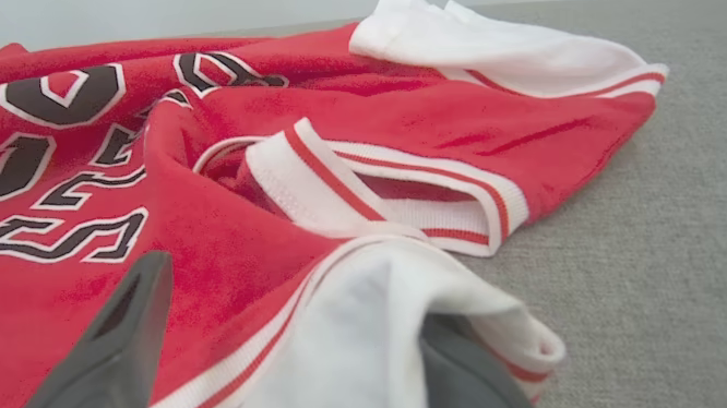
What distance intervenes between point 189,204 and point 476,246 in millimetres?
94

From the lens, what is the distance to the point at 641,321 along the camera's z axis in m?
0.15

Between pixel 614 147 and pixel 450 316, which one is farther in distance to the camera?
pixel 614 147

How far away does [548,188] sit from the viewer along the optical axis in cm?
18.7

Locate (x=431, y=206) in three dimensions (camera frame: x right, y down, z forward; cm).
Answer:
(2.3, 0.1, 18.4)

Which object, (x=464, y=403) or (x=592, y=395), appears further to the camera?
(x=592, y=395)

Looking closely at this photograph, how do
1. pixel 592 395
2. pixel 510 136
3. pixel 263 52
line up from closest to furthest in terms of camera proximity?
pixel 592 395
pixel 510 136
pixel 263 52

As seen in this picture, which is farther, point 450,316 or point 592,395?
point 592,395

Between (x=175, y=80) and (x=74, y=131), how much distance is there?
0.165 ft

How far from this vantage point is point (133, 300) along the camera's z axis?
89 mm

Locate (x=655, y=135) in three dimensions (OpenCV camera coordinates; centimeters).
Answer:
(11.0, -2.5, 21.8)

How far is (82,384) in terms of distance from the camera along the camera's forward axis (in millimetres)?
71

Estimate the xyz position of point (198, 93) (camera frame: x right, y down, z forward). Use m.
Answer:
(-0.070, -0.047, 0.224)

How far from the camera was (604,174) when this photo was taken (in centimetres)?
20.1

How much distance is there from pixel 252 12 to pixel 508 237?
1.543 feet

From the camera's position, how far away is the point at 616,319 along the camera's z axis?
15.2 centimetres

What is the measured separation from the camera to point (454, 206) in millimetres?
183

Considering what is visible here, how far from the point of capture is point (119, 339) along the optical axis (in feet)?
0.26

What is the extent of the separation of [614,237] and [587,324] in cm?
3.7

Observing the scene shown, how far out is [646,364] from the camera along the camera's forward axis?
141 mm

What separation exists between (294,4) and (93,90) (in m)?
0.38

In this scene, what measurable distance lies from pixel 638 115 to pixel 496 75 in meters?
0.06

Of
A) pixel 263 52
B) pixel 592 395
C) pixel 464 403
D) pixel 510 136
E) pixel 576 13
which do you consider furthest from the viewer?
pixel 576 13
